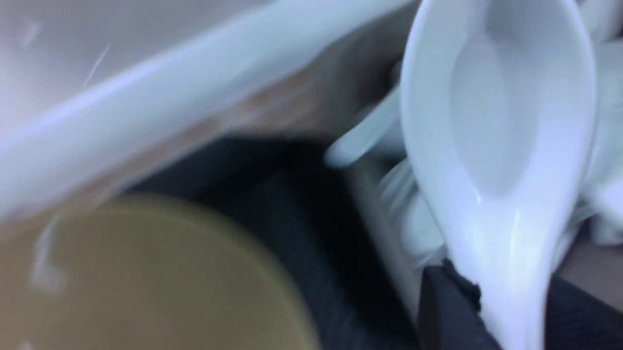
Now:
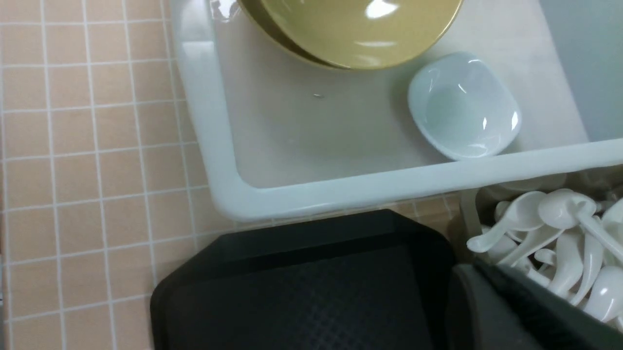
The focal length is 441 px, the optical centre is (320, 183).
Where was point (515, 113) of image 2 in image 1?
out of view
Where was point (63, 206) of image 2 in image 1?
out of view
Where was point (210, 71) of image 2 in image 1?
out of view
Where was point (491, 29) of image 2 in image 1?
out of view
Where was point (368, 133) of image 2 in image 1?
[180, 18]
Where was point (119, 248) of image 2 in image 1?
out of view
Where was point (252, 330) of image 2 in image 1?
out of view
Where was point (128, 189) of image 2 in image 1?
out of view
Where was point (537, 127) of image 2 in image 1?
out of view
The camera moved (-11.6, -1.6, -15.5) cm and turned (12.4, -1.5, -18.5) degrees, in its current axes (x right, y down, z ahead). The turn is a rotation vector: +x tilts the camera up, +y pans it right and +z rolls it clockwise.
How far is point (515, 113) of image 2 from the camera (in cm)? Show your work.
Match in image 1: out of view, so can't triangulate
Depth ≈ 50.5 cm
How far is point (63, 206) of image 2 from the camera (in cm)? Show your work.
Match in image 1: out of view, so can't triangulate
Depth ≈ 41.1 cm
